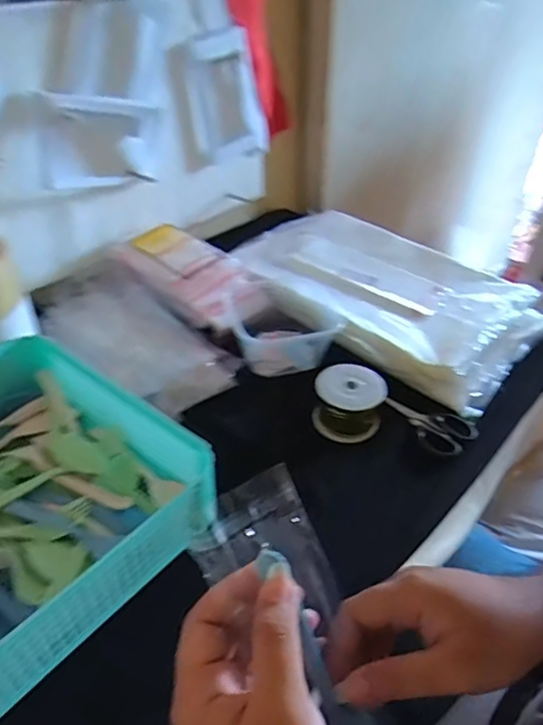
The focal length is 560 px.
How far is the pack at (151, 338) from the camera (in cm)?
63.0
